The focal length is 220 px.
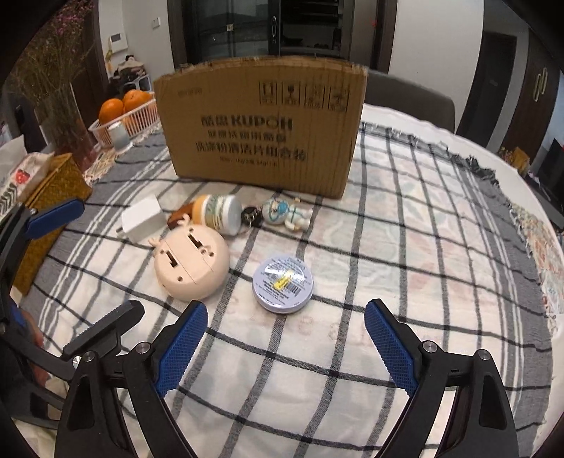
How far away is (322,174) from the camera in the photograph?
226mm

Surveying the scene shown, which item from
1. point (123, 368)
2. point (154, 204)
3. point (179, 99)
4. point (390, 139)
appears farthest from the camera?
point (390, 139)

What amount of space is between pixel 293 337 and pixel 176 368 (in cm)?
10.7

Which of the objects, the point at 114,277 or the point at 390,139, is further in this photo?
the point at 390,139

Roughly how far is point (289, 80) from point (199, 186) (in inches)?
7.21

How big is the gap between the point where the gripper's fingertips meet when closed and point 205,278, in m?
0.071

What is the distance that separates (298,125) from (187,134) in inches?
5.22

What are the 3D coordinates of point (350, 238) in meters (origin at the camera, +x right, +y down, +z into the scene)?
(0.068, -0.004, 0.220)

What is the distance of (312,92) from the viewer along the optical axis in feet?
0.512

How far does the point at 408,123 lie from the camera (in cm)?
45.9

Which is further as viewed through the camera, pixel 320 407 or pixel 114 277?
pixel 114 277

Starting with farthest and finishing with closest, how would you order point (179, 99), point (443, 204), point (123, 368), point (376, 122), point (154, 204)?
point (376, 122), point (443, 204), point (154, 204), point (179, 99), point (123, 368)

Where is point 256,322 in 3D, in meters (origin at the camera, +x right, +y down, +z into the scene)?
(-0.023, 0.066, 0.169)

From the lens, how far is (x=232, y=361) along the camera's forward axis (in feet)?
0.488

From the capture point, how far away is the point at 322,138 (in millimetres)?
191

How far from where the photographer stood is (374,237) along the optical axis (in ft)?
0.726

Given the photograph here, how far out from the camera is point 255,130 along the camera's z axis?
20.0cm

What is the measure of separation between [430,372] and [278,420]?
0.122 metres

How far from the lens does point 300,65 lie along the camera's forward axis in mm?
137

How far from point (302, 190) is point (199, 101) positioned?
0.517 feet

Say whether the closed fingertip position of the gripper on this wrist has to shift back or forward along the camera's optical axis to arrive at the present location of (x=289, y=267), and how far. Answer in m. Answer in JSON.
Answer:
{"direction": "forward", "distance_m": 0.050}

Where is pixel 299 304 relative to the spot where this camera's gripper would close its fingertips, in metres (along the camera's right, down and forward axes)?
(0.009, 0.011, 0.033)

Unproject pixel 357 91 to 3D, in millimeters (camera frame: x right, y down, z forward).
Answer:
(61, -130, 145)

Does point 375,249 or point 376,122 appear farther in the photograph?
point 376,122

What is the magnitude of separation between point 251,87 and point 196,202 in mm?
123

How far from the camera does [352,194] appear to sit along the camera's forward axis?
261mm

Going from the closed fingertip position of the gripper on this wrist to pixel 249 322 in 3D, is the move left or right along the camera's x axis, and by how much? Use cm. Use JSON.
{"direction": "left", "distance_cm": 3.0}
